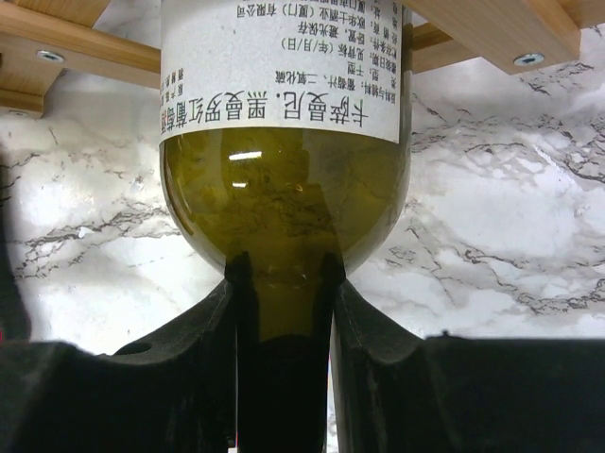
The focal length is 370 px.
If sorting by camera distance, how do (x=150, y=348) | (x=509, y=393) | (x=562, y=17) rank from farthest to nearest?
1. (x=562, y=17)
2. (x=150, y=348)
3. (x=509, y=393)

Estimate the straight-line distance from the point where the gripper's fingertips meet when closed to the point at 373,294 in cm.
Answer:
6.9

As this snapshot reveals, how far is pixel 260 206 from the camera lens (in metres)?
0.087

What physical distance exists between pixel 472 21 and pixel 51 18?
0.383 ft

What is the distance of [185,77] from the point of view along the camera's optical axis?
86 mm

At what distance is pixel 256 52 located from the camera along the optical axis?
78mm

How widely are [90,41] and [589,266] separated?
0.801ft

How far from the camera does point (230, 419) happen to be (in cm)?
10.4

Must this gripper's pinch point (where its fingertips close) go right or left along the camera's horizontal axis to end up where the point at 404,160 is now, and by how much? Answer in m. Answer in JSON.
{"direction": "right", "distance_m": 0.032}

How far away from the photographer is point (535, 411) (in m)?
0.030

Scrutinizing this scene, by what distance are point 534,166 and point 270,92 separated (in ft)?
0.563

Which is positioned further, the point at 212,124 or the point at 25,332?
the point at 25,332

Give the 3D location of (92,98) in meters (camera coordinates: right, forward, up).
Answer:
(-0.120, 0.207, 0.074)

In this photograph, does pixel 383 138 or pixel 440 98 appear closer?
pixel 383 138

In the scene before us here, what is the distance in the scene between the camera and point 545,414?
0.099 ft

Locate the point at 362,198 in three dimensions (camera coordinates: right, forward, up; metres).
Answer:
(0.014, 0.090, 0.007)

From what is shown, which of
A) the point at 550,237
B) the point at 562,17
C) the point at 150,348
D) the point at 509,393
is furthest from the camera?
the point at 550,237

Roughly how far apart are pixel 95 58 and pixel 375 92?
0.307 feet

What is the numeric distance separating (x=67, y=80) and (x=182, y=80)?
0.552 ft

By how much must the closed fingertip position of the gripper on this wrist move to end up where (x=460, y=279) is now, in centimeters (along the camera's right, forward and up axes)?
(8.9, 4.9, -0.8)

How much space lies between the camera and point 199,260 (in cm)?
20.6

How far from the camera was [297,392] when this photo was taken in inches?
4.25

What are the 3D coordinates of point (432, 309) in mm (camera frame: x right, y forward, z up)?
(68, 199, -43)

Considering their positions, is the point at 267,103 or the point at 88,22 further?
the point at 88,22

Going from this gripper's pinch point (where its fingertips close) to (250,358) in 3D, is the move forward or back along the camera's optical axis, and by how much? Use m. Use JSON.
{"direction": "back", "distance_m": 0.040}

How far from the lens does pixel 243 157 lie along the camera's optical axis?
0.083 m

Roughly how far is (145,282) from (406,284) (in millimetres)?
145
